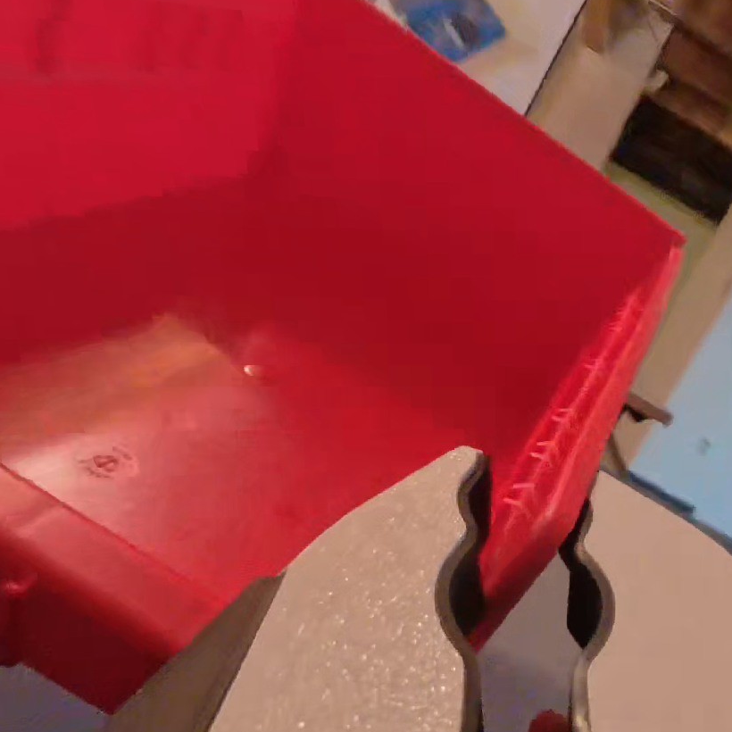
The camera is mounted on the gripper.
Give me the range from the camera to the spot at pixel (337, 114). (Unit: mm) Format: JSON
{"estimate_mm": 367}
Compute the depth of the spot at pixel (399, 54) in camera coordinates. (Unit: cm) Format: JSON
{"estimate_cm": 35.4}
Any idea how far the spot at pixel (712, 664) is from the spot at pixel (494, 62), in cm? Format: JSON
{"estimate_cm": 63.4}
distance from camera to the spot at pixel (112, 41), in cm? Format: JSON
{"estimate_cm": 28.8}
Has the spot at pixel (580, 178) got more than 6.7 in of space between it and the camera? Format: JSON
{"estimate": true}
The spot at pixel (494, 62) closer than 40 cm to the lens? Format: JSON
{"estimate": false}
